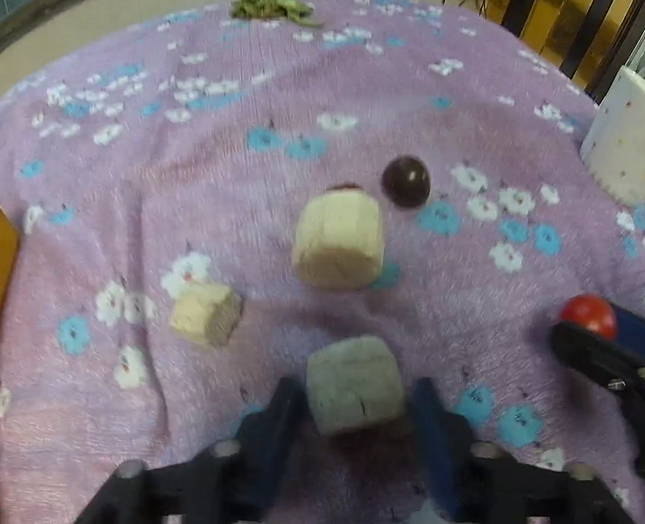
Q1. At what distance from the camera does the surface at (370, 106) appear in inches? Roughly is fine.
A1. Around 9 inches.

Q2. Which object lies further away from the lens, the surface at (243, 444) or the surface at (417, 362)?
A2. The surface at (417, 362) is more distant.

Q3. How far is the surface at (371, 395) from where the picture was taken in inches? Roughly is fine.
A3. Depth: 4 inches.

